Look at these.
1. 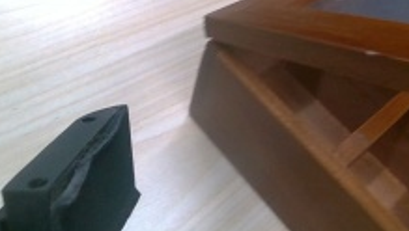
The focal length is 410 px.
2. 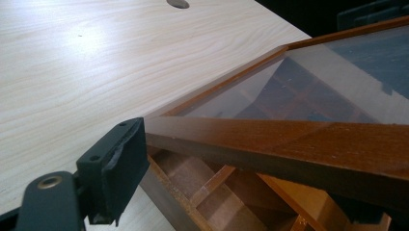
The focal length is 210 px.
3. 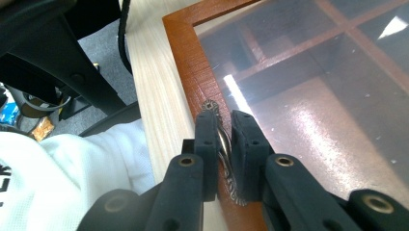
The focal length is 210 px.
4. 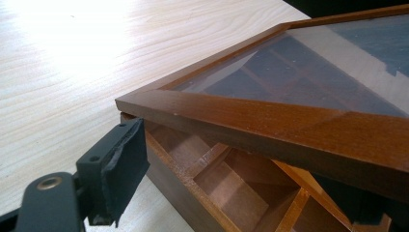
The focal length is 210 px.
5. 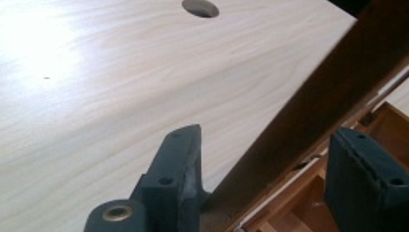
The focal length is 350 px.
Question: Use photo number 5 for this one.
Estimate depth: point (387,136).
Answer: 29.7 centimetres

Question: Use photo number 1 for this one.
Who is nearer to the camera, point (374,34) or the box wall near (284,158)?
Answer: point (374,34)

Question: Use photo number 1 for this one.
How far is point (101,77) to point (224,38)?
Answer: 6.8 centimetres

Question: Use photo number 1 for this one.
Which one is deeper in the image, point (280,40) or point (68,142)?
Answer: point (280,40)

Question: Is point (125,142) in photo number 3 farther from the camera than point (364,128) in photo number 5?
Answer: yep

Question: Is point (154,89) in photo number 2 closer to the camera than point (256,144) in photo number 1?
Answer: nope

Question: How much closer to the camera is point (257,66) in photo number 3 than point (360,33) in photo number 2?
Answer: 4.0 centimetres

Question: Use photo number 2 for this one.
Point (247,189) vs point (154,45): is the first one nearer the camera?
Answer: yep

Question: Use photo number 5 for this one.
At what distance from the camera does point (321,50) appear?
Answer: 45.7 centimetres

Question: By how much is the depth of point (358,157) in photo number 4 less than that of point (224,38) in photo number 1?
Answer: 12.1 centimetres

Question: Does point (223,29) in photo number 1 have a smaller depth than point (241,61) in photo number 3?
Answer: yep

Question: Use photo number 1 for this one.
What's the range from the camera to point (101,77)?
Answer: 20.3 centimetres

